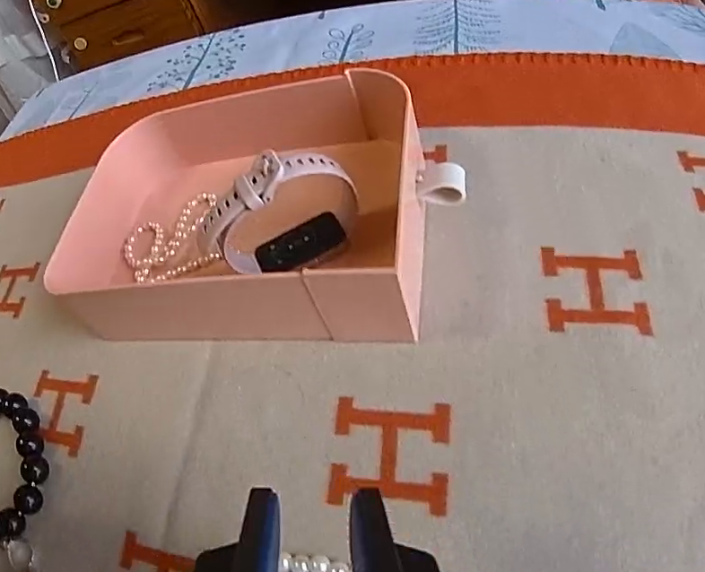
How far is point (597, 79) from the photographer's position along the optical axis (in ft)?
0.991

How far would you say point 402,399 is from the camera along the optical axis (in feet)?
0.701

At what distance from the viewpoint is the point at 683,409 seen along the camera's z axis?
7.19 inches

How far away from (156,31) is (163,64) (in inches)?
27.26

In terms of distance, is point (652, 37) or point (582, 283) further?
point (652, 37)

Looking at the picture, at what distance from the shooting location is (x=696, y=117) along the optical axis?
0.880 feet

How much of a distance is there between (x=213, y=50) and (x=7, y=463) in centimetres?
36.5

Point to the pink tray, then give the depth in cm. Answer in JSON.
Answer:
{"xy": [373, 304], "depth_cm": 20.7}

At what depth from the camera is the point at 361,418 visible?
0.213 m

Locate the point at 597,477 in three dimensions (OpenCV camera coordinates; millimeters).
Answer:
(91, 67, 177)

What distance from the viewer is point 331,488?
0.198 metres

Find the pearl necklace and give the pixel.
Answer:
(167, 246)

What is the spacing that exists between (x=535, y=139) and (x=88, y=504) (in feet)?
0.956

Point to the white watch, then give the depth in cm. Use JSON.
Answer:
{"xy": [283, 214], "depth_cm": 28.6}

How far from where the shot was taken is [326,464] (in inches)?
8.05

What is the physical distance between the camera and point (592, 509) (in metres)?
0.171

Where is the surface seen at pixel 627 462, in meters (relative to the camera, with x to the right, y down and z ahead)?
(0.103, 0.061, 0.178)

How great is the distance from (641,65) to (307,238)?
249mm

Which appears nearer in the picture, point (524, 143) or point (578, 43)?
point (524, 143)

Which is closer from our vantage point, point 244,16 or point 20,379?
point 20,379
